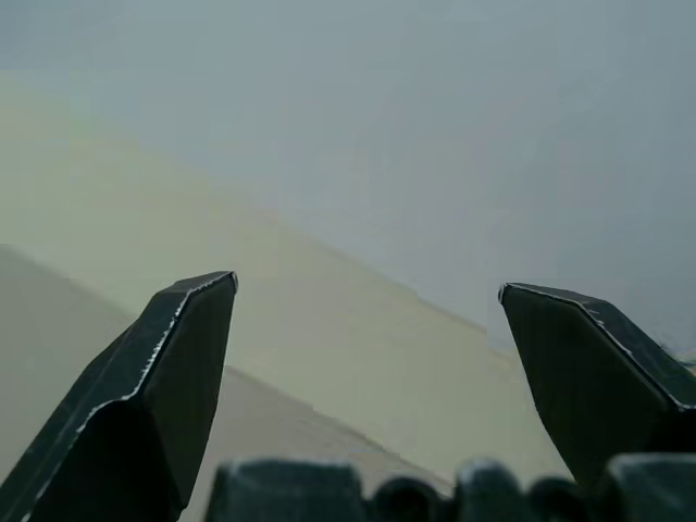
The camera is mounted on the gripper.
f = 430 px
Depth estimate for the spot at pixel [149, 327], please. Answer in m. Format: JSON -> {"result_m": 0.067}
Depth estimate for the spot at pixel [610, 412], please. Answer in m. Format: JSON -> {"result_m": 0.066}
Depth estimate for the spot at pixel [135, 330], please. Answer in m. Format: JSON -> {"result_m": 0.068}
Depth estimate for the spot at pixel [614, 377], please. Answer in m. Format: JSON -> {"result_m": 0.065}
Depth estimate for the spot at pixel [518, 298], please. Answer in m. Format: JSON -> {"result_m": 0.097}
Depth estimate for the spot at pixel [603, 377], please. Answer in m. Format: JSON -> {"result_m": 0.067}
